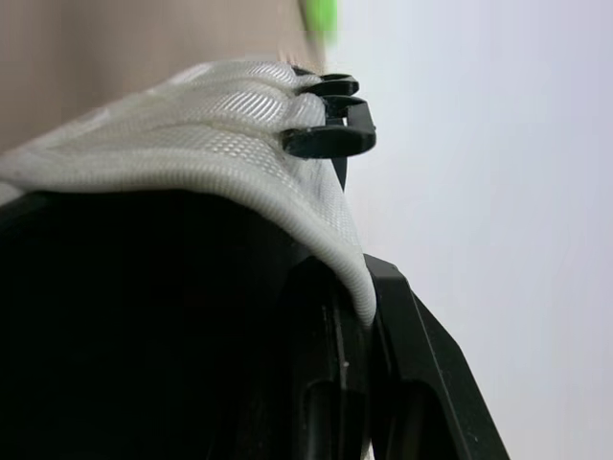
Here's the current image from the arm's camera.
Of the surface at (309,222) and the surface at (323,82), the one sitting further away is the surface at (323,82).
The camera sees the surface at (126,186) at a depth of 5.9cm.
The surface at (251,89) has a depth from the camera of 8.3cm.
The depth of the surface at (73,153) is 6.6cm.
